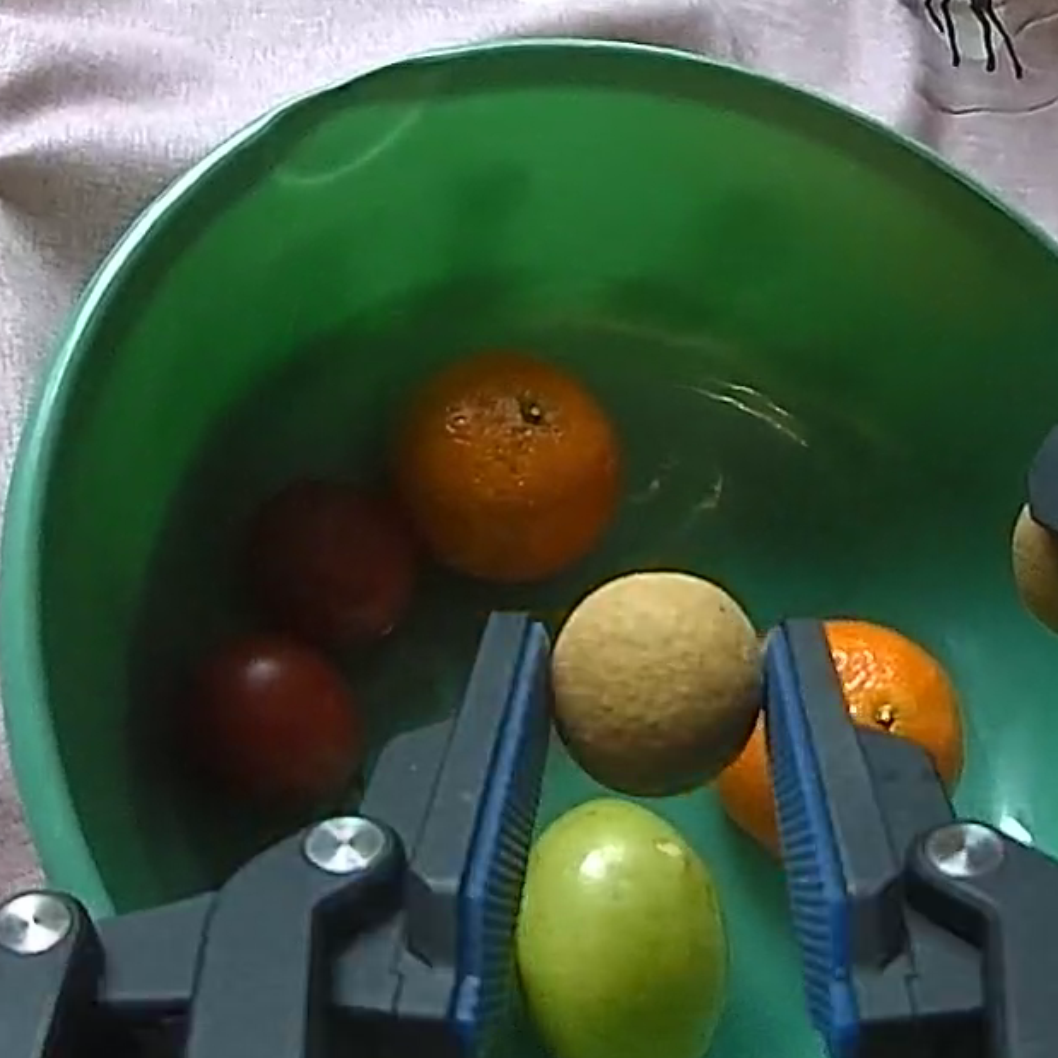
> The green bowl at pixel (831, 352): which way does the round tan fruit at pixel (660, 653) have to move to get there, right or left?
Right.
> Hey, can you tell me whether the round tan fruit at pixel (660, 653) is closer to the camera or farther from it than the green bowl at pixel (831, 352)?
Closer.
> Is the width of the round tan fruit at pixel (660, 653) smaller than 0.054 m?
Yep.
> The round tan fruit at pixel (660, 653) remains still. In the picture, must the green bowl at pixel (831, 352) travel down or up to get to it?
Down.
